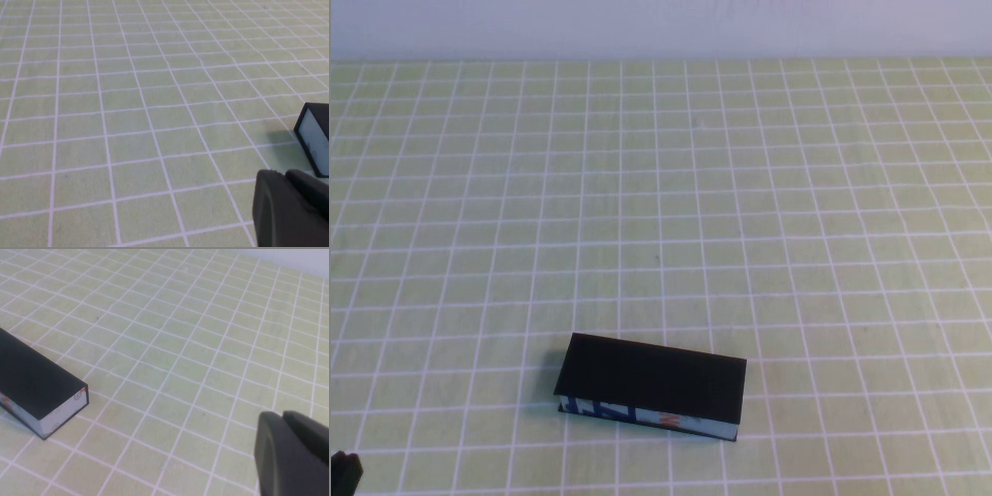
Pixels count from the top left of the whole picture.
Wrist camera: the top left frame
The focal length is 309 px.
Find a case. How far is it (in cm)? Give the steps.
Pixel: (314, 140)
Edges: (311, 103), (311, 165)
Size in pixels = 165 - 103 = 62 px
Physical size ≈ 6.0 cm
Depth = focal length × physical size / size in pixels = 309 × 6.0 / 62 = 29.9 cm
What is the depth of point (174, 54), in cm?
43.7
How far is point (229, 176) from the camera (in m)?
0.272
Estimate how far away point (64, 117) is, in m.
0.322
